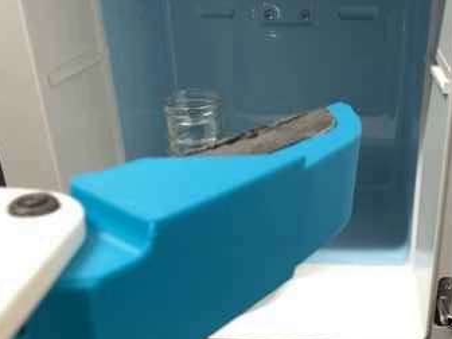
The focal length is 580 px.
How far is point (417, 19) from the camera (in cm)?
47.1
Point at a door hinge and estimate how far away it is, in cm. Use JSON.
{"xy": [445, 289], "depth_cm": 34.7}
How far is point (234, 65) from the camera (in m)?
0.497
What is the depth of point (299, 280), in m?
0.425
